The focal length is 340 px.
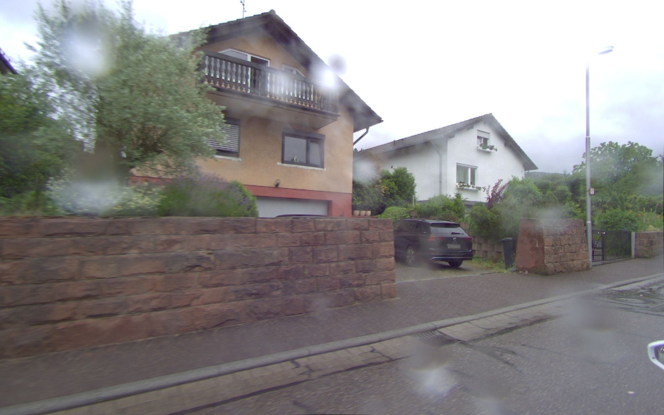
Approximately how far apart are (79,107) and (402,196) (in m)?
13.7

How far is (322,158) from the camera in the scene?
14.6m

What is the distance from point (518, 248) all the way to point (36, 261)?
1024cm

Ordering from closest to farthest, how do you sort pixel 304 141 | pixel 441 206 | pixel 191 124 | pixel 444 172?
pixel 191 124 → pixel 441 206 → pixel 304 141 → pixel 444 172

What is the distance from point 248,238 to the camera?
500cm

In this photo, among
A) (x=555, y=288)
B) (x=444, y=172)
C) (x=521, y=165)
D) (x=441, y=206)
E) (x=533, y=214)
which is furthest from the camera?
(x=521, y=165)

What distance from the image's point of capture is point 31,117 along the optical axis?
5.85 m

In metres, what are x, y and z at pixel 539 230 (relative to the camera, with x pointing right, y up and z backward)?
(5.45, -0.51, -9.06)

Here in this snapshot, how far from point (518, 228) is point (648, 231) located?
8.17m

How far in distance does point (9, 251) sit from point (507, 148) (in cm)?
2692

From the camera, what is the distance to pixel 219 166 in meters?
12.4

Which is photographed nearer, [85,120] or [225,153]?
[85,120]

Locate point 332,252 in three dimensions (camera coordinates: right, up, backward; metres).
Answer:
(-0.03, -0.68, -5.67)

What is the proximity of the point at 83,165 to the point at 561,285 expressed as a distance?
18.2m

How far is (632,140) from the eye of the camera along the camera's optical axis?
57.7 m

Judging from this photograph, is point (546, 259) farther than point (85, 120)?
Yes

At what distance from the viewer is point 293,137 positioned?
16866 millimetres

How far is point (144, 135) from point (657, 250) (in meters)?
17.9

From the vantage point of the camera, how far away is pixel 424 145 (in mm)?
22408

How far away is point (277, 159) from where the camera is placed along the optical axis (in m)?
13.5

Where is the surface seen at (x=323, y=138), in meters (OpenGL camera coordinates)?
(-0.49, 2.96, -14.65)

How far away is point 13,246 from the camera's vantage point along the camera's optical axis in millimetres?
3702

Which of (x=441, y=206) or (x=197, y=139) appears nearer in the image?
(x=197, y=139)
